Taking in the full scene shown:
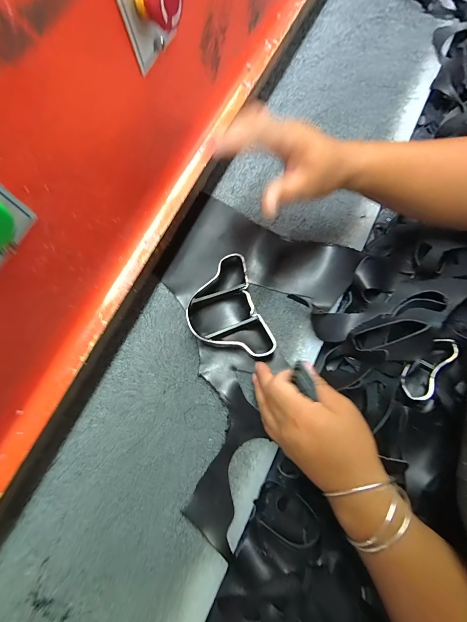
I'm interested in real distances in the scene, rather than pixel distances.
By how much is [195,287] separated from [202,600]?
1.133ft

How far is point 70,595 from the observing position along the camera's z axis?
1.023ft

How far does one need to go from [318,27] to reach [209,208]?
16.17 inches

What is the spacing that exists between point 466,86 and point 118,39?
1.690 ft

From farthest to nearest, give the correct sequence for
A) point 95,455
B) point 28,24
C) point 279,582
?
point 95,455
point 279,582
point 28,24

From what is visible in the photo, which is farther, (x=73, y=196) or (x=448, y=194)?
(x=448, y=194)

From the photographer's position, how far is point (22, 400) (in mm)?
298

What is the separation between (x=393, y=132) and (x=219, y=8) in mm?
301

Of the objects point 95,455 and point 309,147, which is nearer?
point 309,147

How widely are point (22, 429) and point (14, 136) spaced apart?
0.265 m

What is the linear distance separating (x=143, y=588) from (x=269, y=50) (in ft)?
2.261

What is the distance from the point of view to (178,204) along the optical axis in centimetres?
36.9

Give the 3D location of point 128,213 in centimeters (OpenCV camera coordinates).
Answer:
(-11.4, -10.6, 32.8)

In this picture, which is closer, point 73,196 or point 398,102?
point 73,196

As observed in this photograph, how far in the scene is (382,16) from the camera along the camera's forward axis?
0.533m

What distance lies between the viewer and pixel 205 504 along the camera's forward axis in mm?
331

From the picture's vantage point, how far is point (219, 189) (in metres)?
0.450

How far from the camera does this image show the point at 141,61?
0.254 m

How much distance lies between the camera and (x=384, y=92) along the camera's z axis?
48.5 centimetres

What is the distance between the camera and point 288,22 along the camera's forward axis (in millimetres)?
446

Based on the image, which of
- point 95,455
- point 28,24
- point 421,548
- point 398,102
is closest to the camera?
point 28,24

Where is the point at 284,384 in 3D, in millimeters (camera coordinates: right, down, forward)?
(49, 71, 293)

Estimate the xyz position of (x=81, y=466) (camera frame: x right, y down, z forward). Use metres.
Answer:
(-0.177, 0.181, 0.350)
